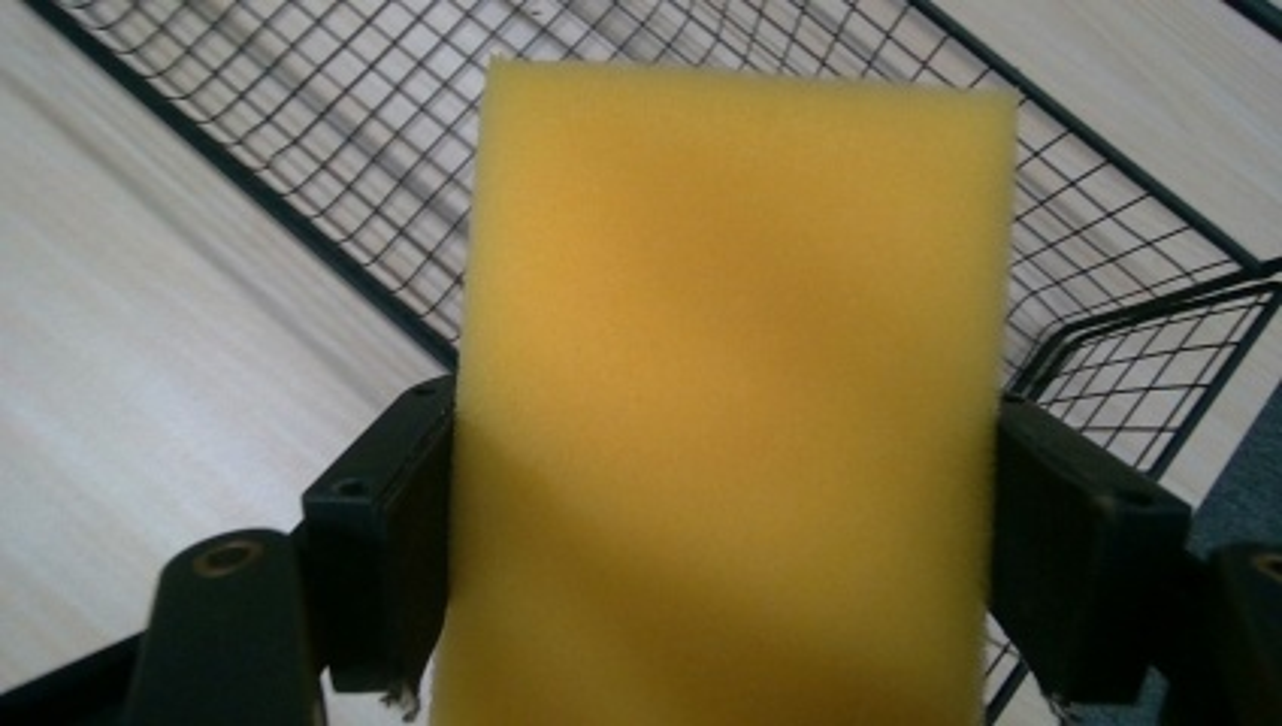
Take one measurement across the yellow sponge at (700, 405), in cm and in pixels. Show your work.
Actual size ≈ 6.6 cm
Endpoints: (458, 389), (992, 426)
Apparent size = sqrt((992 - 458)^2 + (426 - 389)^2) = 535 px
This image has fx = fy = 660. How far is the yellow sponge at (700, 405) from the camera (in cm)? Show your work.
Distance from the camera = focal length * actual size / apparent size = 660 * 6.6 / 535 = 8.1 cm
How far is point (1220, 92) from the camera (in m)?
0.240
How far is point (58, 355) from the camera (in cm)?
22.2
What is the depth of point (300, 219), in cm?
15.4
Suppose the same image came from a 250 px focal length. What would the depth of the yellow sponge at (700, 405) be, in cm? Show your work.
Distance from the camera = focal length * actual size / apparent size = 250 * 6.6 / 535 = 3.1 cm
